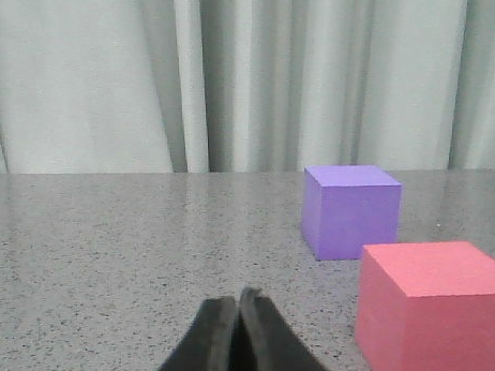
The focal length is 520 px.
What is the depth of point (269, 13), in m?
0.617
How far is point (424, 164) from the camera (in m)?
0.675
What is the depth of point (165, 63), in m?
0.629
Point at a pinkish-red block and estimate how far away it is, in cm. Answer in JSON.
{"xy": [443, 322], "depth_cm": 23.3}
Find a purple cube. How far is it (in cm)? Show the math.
Location: (349, 212)
Edge pixels: (302, 212), (399, 212)
Size in the image = 399 - 302 = 97 px
Actual size ~ 7.9 cm
Distance from the camera = focal length * actual size / size in the image = 520 * 7.9 / 97 = 42.4 cm
